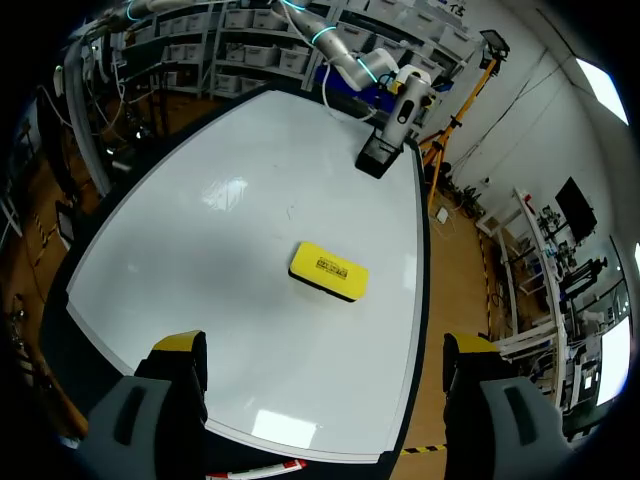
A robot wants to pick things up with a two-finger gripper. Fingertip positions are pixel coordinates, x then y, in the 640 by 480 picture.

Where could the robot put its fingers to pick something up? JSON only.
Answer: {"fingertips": [[318, 301], [344, 256]]}

